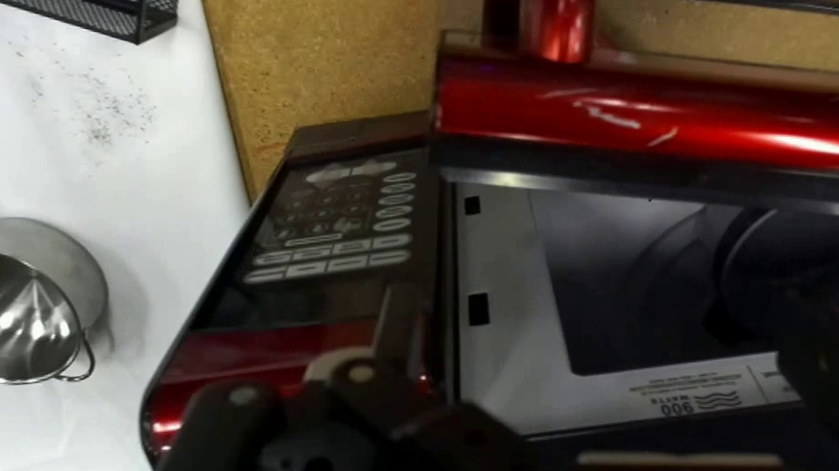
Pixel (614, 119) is 0.273 meters above the table.
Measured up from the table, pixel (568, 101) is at 0.272 meters.
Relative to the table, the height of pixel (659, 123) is 0.274 meters.
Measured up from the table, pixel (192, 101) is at 0.000 meters.
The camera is 0.445 meters above the table.
